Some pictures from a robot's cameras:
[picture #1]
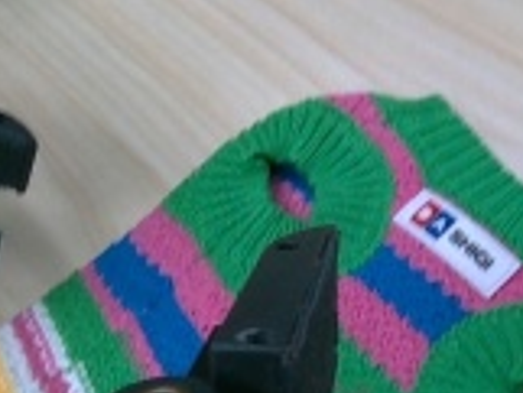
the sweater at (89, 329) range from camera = 21 centimeters
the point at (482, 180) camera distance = 20 centimeters
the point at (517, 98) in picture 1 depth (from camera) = 22 centimeters
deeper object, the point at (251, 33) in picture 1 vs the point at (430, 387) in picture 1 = The point at (251, 33) in picture 1
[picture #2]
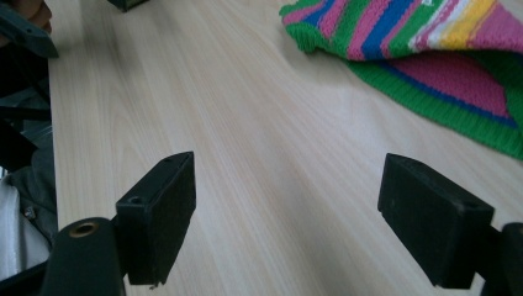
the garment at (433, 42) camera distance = 16 centimeters
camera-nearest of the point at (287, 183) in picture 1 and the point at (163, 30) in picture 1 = The point at (287, 183) in picture 1
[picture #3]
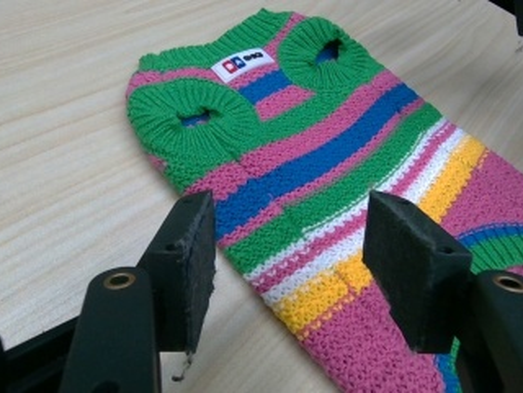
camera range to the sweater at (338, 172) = 18 centimeters
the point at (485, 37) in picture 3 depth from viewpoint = 30 centimeters
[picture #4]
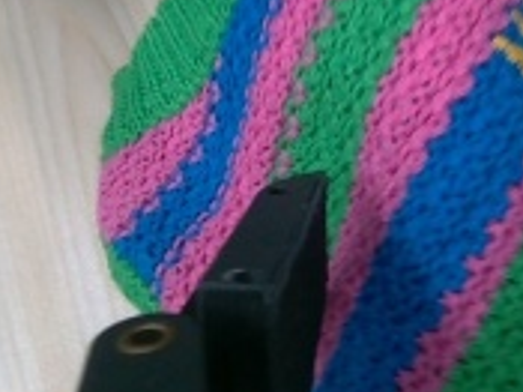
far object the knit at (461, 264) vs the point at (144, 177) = The point at (144, 177)
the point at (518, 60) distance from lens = 12 centimeters
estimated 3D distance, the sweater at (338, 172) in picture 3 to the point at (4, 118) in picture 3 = 17 centimeters
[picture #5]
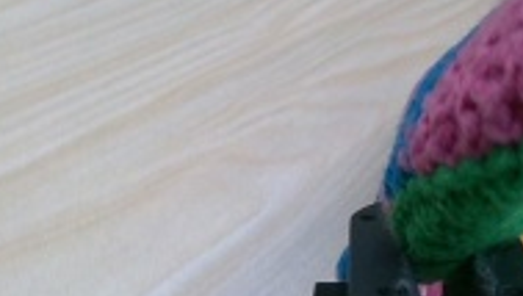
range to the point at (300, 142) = 20 centimeters
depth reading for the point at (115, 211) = 18 centimeters
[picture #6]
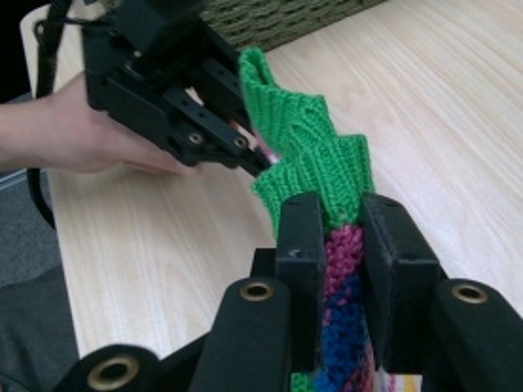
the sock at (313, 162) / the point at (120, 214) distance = 24 centimeters
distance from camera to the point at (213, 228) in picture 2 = 18 centimeters
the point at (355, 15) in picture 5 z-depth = 27 centimeters
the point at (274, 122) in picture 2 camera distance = 21 centimeters
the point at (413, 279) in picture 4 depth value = 10 centimeters
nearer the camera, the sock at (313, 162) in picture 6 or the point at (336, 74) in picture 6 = The sock at (313, 162) in picture 6
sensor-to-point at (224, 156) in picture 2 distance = 20 centimeters
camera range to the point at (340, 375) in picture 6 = 9 centimeters
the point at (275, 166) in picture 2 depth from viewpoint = 19 centimeters
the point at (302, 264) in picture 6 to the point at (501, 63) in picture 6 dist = 32 centimeters
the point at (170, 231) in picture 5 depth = 17 centimeters
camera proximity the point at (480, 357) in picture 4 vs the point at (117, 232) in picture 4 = The point at (480, 357) in picture 4
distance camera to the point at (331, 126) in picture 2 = 19 centimeters
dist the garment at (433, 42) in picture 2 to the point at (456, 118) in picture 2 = 5 centimeters
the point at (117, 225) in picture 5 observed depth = 17 centimeters
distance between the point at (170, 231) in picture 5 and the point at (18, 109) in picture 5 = 7 centimeters
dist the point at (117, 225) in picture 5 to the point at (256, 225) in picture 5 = 4 centimeters
